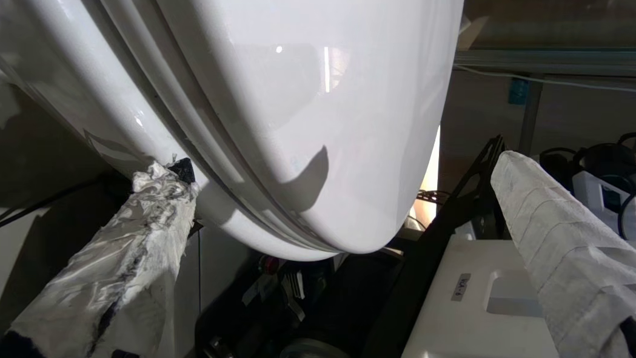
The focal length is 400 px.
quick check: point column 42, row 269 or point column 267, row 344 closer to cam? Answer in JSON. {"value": "point column 42, row 269"}
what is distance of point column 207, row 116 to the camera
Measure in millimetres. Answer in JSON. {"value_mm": 128}
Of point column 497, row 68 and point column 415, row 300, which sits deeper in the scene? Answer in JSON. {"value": "point column 497, row 68"}
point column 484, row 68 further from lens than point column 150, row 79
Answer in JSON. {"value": true}
